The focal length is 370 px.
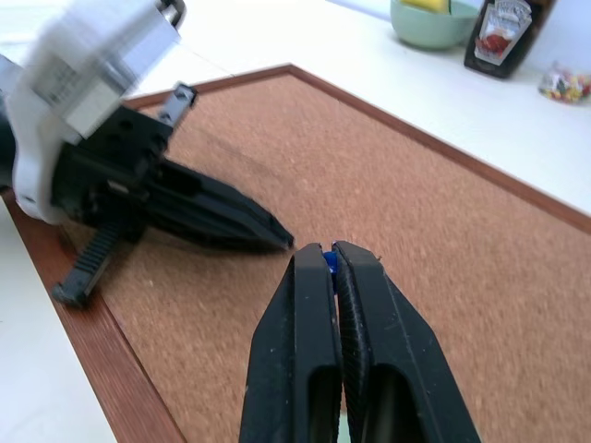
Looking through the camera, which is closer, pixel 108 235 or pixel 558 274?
pixel 108 235

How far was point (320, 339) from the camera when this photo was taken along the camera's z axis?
0.061 metres

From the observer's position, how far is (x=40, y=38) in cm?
10.9

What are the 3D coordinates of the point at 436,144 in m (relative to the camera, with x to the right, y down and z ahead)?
(0.121, -0.065, 0.301)

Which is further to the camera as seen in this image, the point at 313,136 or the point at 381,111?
the point at 381,111

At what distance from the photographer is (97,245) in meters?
0.166

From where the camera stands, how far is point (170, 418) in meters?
0.129

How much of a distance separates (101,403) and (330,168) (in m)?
0.192

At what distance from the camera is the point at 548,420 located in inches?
5.64

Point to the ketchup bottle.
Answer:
(502, 34)

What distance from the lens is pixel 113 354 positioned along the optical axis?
0.473ft

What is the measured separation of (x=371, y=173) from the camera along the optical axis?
0.260m

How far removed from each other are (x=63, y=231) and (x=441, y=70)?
48.2 cm

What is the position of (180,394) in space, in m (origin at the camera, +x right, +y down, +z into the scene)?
(-0.042, 0.065, 0.137)

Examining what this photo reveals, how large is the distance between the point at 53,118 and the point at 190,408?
4.57 inches

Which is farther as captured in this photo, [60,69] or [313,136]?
[313,136]

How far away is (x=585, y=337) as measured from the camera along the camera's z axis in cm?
17.4

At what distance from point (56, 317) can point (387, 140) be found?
0.839 ft
